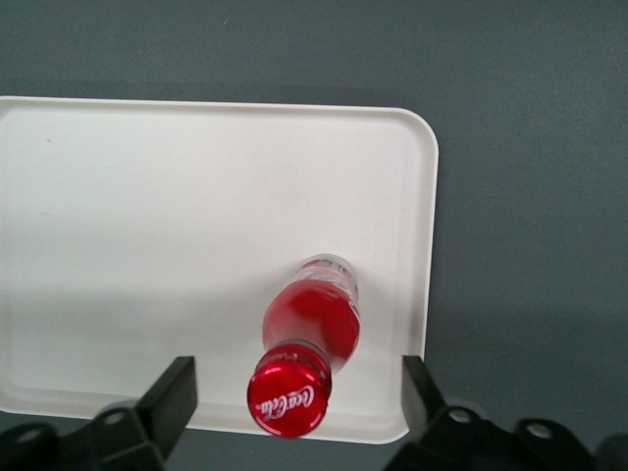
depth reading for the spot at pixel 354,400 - 0.314 metres.
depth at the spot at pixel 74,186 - 0.312 metres.
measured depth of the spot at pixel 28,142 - 0.310 metres.
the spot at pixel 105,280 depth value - 0.317 metres.
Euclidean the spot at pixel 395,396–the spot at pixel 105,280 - 0.262 metres.
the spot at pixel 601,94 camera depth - 0.289 metres.
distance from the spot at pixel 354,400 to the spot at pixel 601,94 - 0.311 metres.
